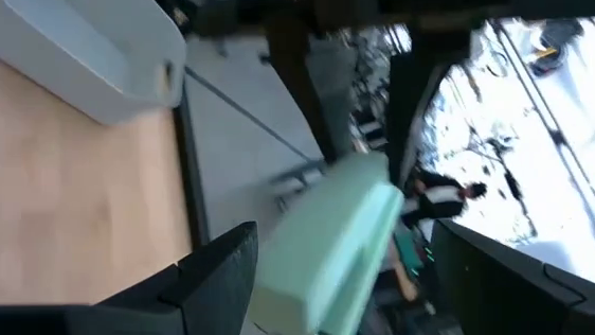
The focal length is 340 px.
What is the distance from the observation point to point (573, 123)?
302.7 cm

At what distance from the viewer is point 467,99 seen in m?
3.424

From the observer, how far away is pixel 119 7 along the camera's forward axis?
396 millimetres

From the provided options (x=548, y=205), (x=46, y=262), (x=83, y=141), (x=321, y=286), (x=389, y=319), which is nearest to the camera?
(x=321, y=286)

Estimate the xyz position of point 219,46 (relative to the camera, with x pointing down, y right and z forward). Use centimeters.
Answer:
(-103.8, -66.4, 299.0)

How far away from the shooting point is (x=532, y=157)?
313.6 cm

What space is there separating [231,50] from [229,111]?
0.819 metres

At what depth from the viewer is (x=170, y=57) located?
420 millimetres

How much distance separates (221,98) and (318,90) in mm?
2598

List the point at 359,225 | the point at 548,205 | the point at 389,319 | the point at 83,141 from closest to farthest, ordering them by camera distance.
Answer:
1. the point at 359,225
2. the point at 83,141
3. the point at 389,319
4. the point at 548,205

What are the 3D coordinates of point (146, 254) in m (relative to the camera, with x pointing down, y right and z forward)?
(0.093, -0.160, 0.367)

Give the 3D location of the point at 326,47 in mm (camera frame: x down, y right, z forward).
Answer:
(-60, 15, 173)

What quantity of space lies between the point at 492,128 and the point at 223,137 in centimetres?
259.1

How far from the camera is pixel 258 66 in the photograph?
3751 millimetres

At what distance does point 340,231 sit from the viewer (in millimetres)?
124

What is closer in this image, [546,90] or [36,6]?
[36,6]

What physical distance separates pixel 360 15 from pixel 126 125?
0.349 m

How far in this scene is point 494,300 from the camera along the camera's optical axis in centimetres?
7.3

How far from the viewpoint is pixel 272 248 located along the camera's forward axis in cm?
11.8

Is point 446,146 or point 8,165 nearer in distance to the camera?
point 8,165

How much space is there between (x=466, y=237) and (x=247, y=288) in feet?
0.195

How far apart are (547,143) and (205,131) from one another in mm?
3047

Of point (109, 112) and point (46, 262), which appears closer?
point (46, 262)
